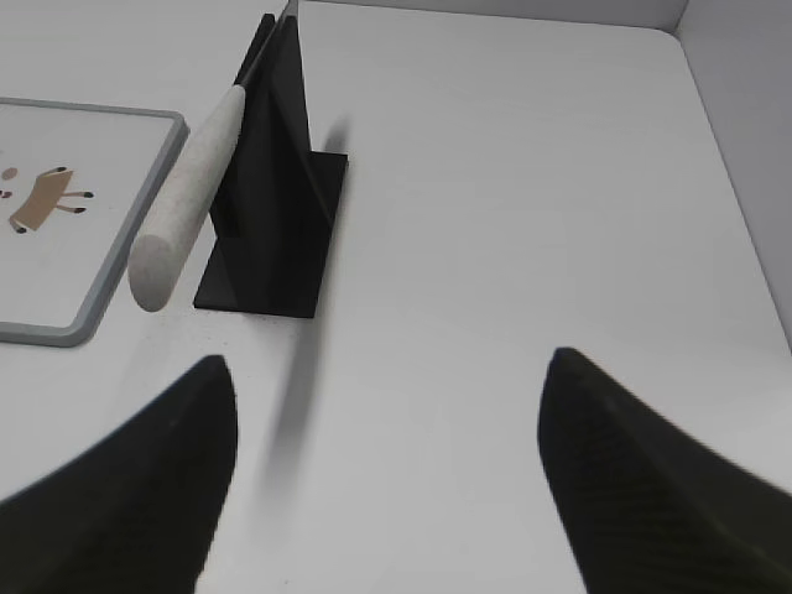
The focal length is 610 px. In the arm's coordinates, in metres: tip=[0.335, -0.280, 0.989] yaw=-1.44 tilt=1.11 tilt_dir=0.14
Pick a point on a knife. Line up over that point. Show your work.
Knife: at (185, 203)
Where the gripper would land: below the picture
Gap right in the picture ≈ -0.082 m
Gap up in the picture ≈ 0.125 m
Picture right, in the arm's axes = (cos(yaw), sin(yaw)) = (cos(-1.44), sin(-1.44)) = (0.130, -0.991)
Picture up, in the arm's axes = (-sin(yaw), cos(yaw)) = (0.991, 0.130)
Move = gap right × picture right + gap up × picture up = -0.082 × (0.130, -0.991) + 0.125 × (0.991, 0.130) = (0.113, 0.098) m
Goal = tip + move = (0.335, -0.280) + (0.113, 0.098) = (0.448, -0.182) m
Distance to move = √(0.113² + 0.098²) = 0.150 m
Lined up before moving (within 0.02 m)? 0.150 ≥ 0.02, so no
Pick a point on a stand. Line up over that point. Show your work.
Stand: at (272, 210)
Where the gripper would land: below the picture
Gap right in the picture ≈ -0.072 m
Gap up in the picture ≈ 0.213 m
Picture right, in the arm's axes = (cos(yaw), sin(yaw)) = (cos(-1.44), sin(-1.44)) = (0.130, -0.991)
Picture up, in the arm's axes = (-sin(yaw), cos(yaw)) = (0.991, 0.130)
Move = gap right × picture right + gap up × picture up = -0.072 × (0.130, -0.991) + 0.213 × (0.991, 0.130) = (0.202, 0.099) m
Goal = tip + move = (0.335, -0.280) + (0.202, 0.099) = (0.537, -0.181) m
Distance to move = √(0.202² + 0.099²) = 0.225 m
Lined up before moving (within 0.02 m)? 0.225 ≥ 0.02, so no
